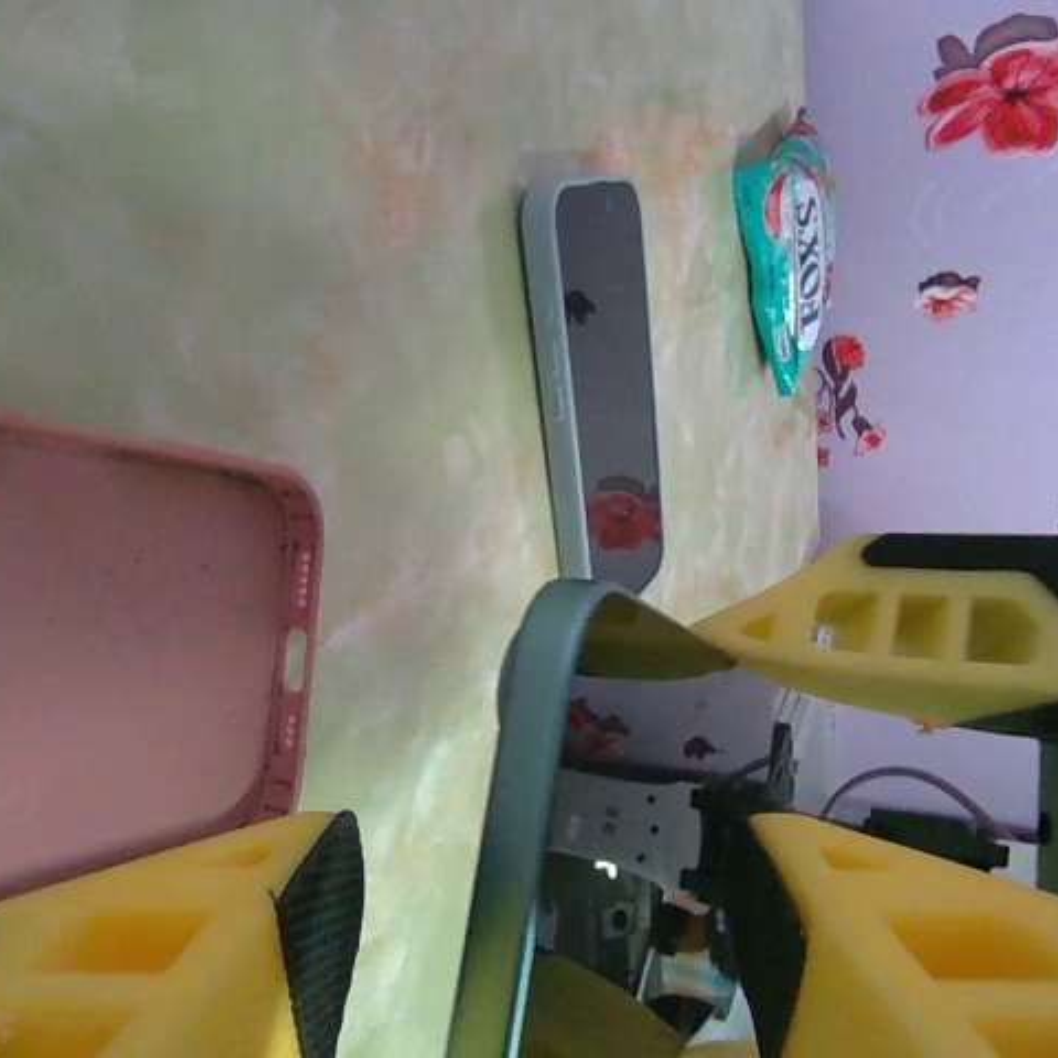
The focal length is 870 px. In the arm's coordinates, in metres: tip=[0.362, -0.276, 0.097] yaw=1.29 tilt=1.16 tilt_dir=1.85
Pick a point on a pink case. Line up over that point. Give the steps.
Pink case: pixel (73, 616)
Spot straight below the gripper: (509, 792)
Error right in the picture ≈ 0.000 m
Error up in the picture ≈ 0.015 m
Picture right, in the arm's axes = (cos(yaw), sin(yaw)) = (cos(1.29), sin(1.29)) = (0.277, 0.961)
Picture up, in the arm's axes = (-sin(yaw), cos(yaw)) = (-0.961, 0.277)
Move = error right · picture right + error up · picture up = 0.000 · (0.277, 0.961) + 0.015 · (-0.961, 0.277) = (-0.014, 0.004) m
New position = tip + move = (0.362, -0.276) + (-0.014, 0.004) = (0.348, -0.272) m
Length of the move = √((-0.014)² + 0.004²) = 0.015 m
Lined up before the move (within 0.02 m)? 0.015 < 0.02, so yes
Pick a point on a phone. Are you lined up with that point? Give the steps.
Phone: pixel (583, 225)
Spot straight below the gripper: (509, 792)
Error right in the picture ≈ 0.154 m
Error up in the picture ≈ 0.122 m
Picture right, in the arm's axes = (cos(yaw), sin(yaw)) = (cos(1.29), sin(1.29)) = (0.277, 0.961)
Picture up, in the arm's axes = (-sin(yaw), cos(yaw)) = (-0.961, 0.277)
Move = error right · picture right + error up · picture up = 0.154 · (0.277, 0.961) + 0.122 · (-0.961, 0.277) = (-0.075, 0.182) m
New position = tip + move = (0.362, -0.276) + (-0.075, 0.182) = (0.287, -0.094) m
Length of the move = √((-0.075)² + 0.182²) = 0.197 m
Lined up (within 0.02 m)? 0.197 ≥ 0.02, so no
